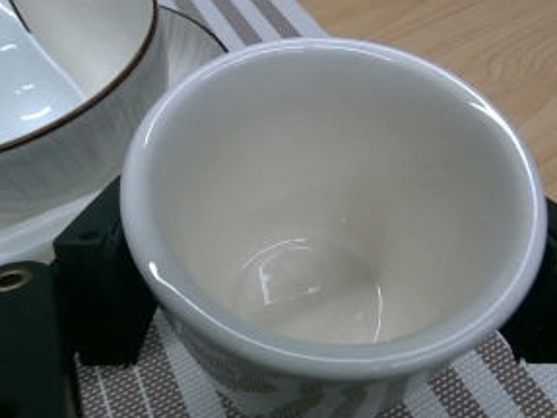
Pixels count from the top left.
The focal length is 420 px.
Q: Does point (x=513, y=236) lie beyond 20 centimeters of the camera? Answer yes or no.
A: No
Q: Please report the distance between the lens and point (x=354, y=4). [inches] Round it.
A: The camera is 11 inches from point (x=354, y=4).
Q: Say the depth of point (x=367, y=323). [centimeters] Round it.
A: Approximately 12 centimeters.
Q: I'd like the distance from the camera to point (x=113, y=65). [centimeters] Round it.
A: The depth is 18 centimeters.
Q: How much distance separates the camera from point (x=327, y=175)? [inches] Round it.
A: 5 inches from the camera.
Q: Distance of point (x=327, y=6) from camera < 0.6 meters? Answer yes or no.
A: Yes
